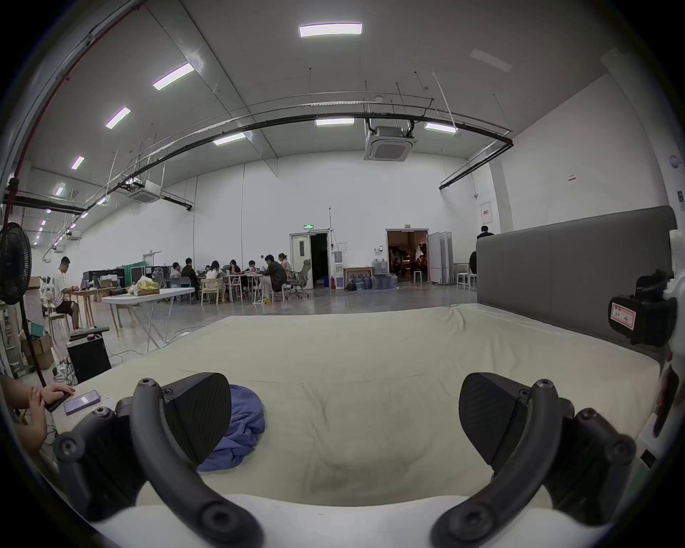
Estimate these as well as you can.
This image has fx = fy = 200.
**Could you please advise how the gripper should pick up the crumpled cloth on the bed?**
Pinch a raised fold gently.

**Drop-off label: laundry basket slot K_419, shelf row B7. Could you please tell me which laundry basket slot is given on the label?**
The laundry basket slot is K_419.

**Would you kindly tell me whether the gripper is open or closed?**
It is open.

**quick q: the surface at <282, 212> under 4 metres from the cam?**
no

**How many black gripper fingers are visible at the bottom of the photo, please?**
Two.

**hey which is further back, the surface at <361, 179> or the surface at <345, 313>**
the surface at <361, 179>

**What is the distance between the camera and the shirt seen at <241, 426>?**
0.29 metres

